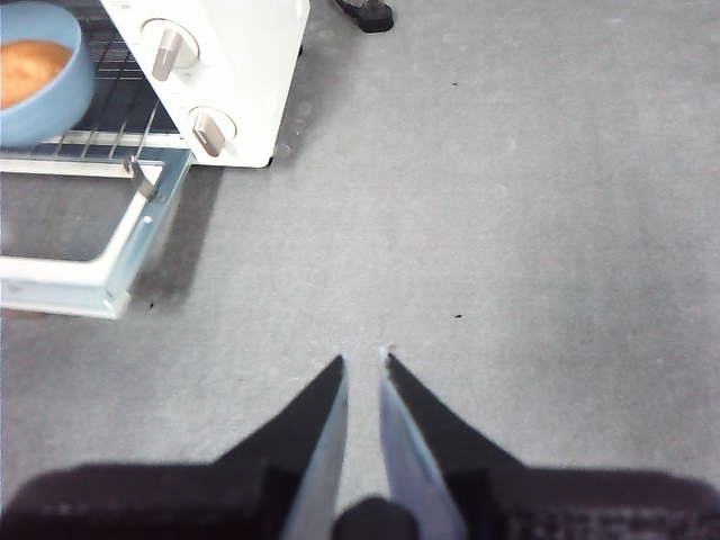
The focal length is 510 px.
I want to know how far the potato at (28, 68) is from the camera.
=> 37.8 cm
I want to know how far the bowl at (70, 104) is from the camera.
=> 38.4 cm
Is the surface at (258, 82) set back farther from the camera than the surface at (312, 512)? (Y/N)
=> Y
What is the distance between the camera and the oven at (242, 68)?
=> 36.2 cm
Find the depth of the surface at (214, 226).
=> 44.6 cm
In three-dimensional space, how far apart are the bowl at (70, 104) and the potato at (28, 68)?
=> 3.9 cm
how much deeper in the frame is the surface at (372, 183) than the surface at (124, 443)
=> 8.6 cm
